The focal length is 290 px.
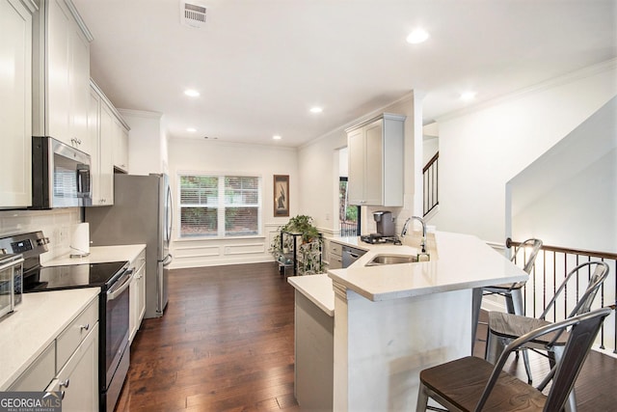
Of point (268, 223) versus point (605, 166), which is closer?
point (605, 166)

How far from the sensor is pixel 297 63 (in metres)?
2.73

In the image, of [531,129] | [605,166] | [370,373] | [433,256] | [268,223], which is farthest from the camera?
[268,223]

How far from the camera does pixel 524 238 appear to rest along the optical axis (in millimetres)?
4477

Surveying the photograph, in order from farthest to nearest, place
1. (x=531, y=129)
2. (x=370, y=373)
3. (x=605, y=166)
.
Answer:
(x=605, y=166)
(x=531, y=129)
(x=370, y=373)

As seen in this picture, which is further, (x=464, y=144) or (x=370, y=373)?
(x=464, y=144)

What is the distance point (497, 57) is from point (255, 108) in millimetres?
2851

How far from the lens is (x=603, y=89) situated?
8.80 feet

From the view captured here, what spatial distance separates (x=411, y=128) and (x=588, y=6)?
1772 mm

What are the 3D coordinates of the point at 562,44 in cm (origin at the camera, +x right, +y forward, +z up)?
(208, 238, 132)

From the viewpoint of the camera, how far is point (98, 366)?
65.7 inches

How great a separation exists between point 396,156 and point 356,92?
944 millimetres

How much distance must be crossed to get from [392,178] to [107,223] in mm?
3410

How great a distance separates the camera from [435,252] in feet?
7.75

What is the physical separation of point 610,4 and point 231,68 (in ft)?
9.56

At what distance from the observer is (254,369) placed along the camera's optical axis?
95.3 inches

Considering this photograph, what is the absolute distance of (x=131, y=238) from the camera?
3.35 m

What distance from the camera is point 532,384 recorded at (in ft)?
7.14

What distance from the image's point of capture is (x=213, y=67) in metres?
2.81

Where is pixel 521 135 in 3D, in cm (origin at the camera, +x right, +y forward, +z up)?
(243, 333, 81)

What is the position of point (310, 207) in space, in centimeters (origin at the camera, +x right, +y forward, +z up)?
(5, 630, -4)

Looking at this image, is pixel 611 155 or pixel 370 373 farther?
pixel 611 155

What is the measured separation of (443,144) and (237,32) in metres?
3.30
